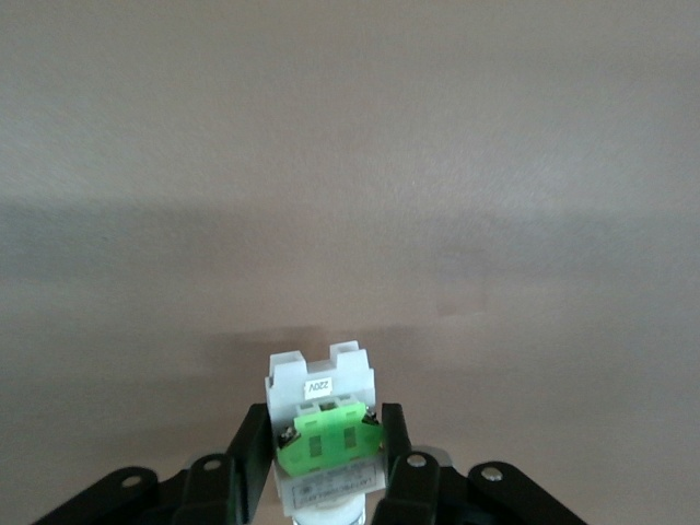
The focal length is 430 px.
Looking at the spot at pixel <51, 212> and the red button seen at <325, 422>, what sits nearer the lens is the red button seen at <325, 422>.
